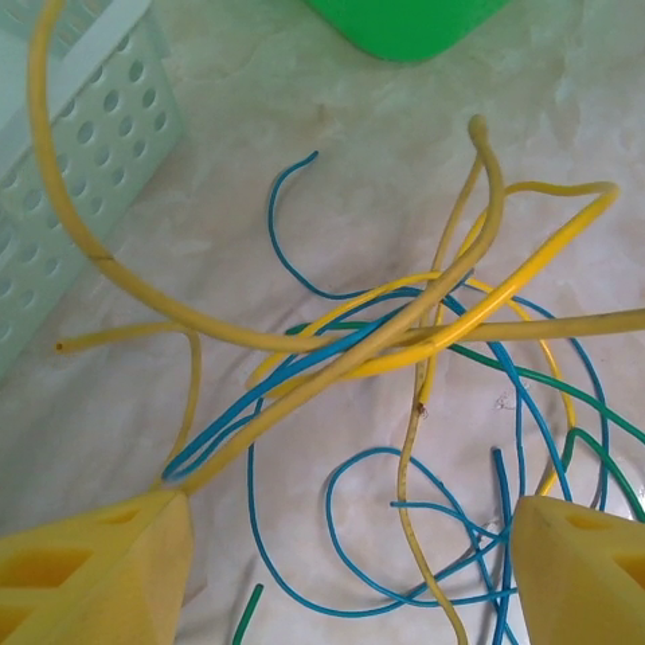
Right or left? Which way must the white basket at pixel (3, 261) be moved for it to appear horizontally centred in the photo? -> Right.
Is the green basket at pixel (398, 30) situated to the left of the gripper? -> No.
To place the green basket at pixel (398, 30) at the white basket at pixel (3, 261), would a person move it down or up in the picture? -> Down.
